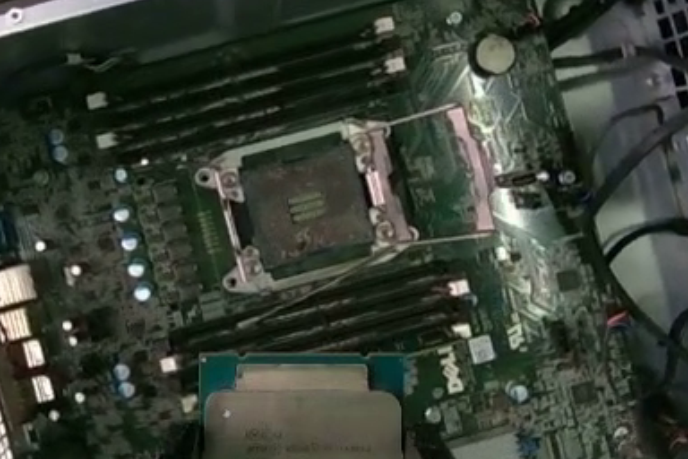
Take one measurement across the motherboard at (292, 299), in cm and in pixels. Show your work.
Actual size ≈ 28.2 cm
Endpoints: (41, 345), (577, 248)
Size in pixels = √((577 − 41)² + (345 − 248)²) = 545 px
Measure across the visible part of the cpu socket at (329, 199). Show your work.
Actual size ≈ 8.6 cm
Endpoints: (229, 227), (391, 183)
Size in pixels = √((391 − 229)² + (227 − 183)²) = 168 px
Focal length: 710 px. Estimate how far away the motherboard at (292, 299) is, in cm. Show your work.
Distance = focal length × actual size ÷ size in pixels = 710 × 28.2 ÷ 545 = 36.7 cm
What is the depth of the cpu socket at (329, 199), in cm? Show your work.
Distance = focal length × actual size ÷ size in pixels = 710 × 8.6 ÷ 168 = 36.3 cm
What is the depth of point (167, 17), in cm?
29.4
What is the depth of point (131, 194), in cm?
36.7
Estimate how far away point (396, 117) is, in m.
0.369
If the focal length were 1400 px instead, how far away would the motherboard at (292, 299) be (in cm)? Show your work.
Distance = focal length × actual size ÷ size in pixels = 1400 × 28.2 ÷ 545 = 72.4 cm
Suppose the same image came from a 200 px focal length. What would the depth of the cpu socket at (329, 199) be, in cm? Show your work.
Distance = focal length × actual size ÷ size in pixels = 200 × 8.6 ÷ 168 = 10.2 cm
